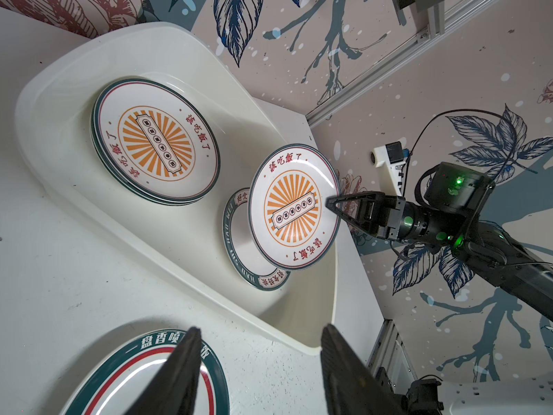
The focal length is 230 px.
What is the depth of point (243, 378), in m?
0.332
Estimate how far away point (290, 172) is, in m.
0.361
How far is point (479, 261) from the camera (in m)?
0.341
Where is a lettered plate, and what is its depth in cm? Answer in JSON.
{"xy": [295, 180], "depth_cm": 36.8}
